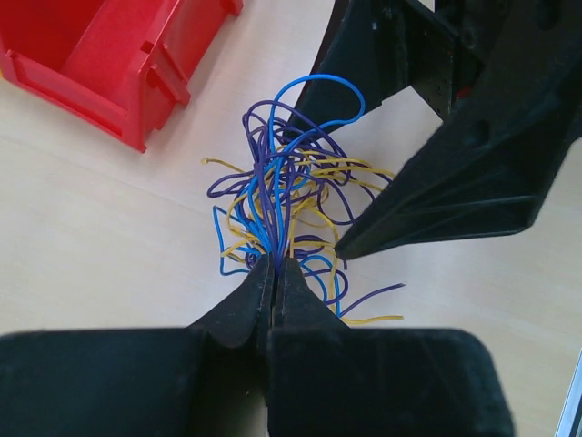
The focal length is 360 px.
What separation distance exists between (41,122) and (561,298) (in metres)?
0.441

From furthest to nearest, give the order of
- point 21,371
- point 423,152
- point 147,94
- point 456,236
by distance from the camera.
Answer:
point 147,94
point 456,236
point 423,152
point 21,371

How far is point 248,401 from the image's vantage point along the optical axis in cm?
6.1

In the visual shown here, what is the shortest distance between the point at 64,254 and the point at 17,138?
0.106 meters

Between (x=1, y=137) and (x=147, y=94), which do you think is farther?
(x=1, y=137)

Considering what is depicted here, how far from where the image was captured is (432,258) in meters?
0.276

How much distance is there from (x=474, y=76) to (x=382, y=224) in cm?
7.4

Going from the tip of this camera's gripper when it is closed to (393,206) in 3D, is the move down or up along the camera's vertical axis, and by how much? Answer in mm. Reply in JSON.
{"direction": "up", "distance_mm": 23}

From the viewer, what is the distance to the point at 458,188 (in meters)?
0.136

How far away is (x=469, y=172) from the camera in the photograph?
5.12 inches

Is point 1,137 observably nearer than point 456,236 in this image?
No

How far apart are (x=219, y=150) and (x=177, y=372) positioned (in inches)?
10.67

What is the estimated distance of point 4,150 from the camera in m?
0.292

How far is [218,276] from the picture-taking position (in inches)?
10.96

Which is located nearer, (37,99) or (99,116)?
(99,116)

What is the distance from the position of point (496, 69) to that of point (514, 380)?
0.847 feet

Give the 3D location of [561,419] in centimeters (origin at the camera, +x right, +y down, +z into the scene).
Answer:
(19.9, 14.5, 26.2)

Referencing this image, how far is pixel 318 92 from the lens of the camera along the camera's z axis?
0.181 m

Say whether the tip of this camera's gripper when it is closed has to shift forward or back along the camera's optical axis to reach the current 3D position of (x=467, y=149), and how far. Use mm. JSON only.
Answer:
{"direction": "back", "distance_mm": 39}

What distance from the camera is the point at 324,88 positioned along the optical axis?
18.1 cm

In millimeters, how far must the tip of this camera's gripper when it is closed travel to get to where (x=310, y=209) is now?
134

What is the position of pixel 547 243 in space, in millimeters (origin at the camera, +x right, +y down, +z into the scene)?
(199, 16, 276)

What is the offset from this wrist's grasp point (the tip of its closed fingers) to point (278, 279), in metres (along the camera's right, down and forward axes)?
(0.001, 0.002, -0.034)

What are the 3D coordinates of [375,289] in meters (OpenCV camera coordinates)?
(0.063, 0.051, 0.275)

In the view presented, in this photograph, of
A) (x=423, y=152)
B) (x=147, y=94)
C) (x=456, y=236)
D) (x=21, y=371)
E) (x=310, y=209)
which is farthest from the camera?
(x=310, y=209)

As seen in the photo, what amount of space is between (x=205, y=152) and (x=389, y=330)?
0.905 feet

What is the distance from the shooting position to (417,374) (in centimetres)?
3.1
